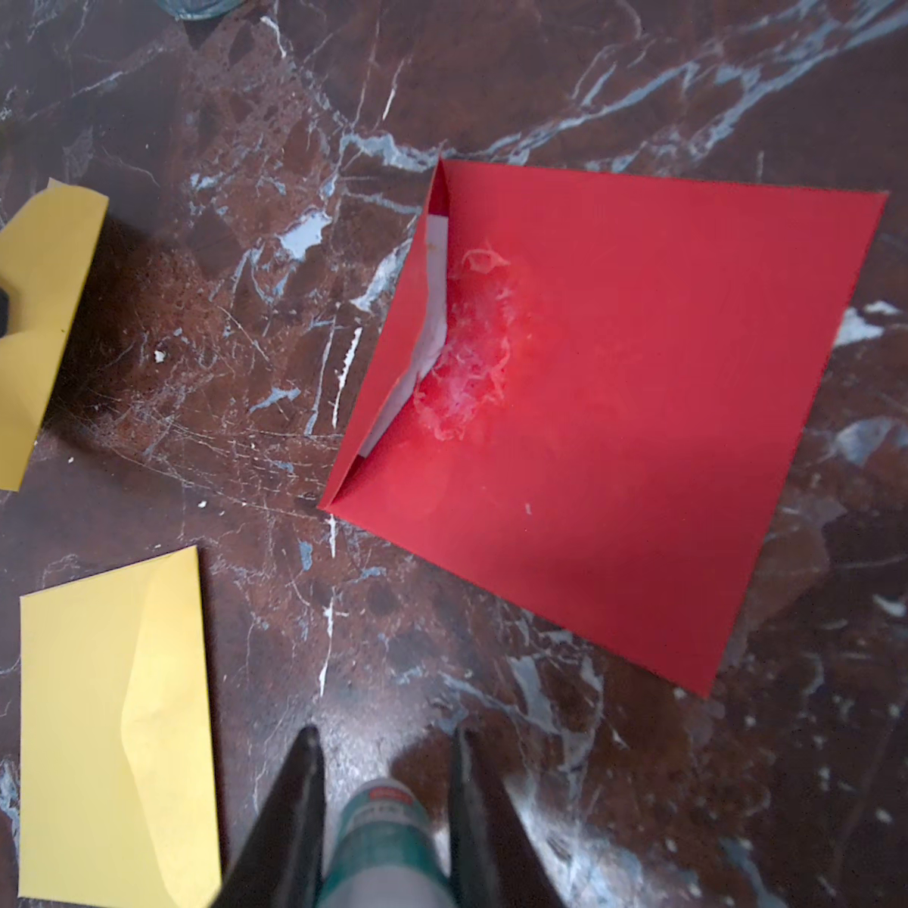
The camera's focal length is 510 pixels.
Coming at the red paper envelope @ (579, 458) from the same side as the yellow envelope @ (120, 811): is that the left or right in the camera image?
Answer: left
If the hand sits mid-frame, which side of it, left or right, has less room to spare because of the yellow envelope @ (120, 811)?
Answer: left
